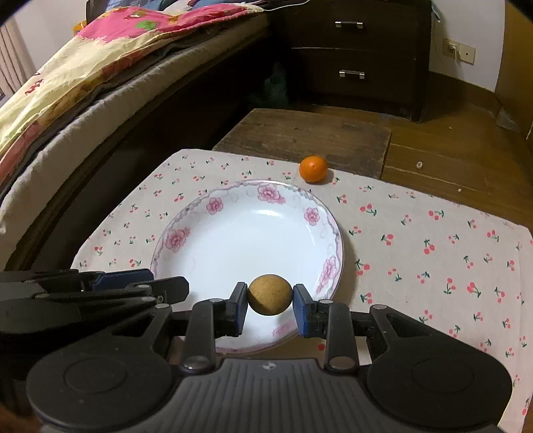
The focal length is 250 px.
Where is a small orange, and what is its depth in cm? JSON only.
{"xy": [312, 169], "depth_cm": 28.8}
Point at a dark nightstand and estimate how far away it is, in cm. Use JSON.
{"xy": [353, 50], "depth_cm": 65.2}
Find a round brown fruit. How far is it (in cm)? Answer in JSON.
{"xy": [269, 295], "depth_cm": 13.5}
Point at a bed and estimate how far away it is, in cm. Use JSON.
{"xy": [83, 83], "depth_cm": 27.5}
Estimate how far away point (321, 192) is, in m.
0.287
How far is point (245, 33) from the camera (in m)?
0.580
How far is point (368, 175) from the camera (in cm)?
30.6
